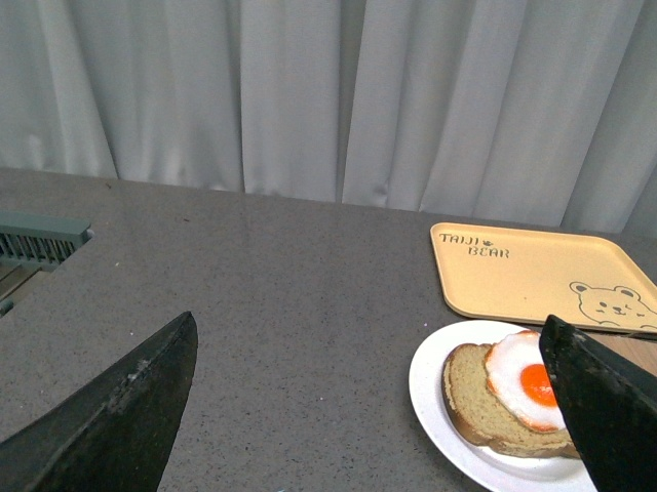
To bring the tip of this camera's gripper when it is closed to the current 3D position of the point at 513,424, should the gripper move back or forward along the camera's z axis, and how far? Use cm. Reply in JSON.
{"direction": "forward", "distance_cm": 23.4}

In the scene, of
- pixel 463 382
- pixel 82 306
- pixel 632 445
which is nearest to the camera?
pixel 632 445

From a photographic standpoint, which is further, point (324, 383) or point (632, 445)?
point (324, 383)

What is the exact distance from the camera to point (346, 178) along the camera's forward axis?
0.726 m

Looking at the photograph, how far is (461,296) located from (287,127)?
39.4 centimetres

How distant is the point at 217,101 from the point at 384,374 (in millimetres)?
524

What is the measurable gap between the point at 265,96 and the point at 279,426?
512 mm

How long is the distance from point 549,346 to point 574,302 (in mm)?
540

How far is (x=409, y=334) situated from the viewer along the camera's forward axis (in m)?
0.488

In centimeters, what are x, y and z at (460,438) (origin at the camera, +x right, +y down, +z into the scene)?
(11.7, 16.4, 35.9)

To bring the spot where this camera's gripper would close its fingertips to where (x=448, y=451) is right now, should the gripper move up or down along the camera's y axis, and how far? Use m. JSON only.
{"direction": "down", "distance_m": 0.144}

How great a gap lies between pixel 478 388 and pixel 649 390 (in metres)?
0.318

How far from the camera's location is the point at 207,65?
2.140 ft

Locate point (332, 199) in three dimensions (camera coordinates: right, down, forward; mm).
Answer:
(8, -98, 760)

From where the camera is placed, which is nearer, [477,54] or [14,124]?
[477,54]

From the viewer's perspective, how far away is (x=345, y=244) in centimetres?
64.9

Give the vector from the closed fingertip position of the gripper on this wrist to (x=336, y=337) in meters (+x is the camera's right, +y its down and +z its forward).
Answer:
(0.001, 0.078, 0.374)

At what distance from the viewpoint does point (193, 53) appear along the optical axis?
0.640m

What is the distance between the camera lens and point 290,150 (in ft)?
2.353

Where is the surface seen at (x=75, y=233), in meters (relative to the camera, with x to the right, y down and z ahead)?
(-0.394, -0.030, 0.634)

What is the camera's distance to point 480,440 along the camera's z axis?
1.146ft

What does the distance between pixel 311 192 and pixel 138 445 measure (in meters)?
0.700

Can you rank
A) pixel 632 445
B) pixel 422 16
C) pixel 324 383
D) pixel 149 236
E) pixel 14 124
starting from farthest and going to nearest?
1. pixel 14 124
2. pixel 149 236
3. pixel 422 16
4. pixel 324 383
5. pixel 632 445

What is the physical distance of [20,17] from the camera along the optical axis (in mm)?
663

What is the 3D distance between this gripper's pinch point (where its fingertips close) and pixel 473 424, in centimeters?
29.9

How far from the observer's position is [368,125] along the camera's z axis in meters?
0.662

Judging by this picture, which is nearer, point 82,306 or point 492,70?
point 82,306
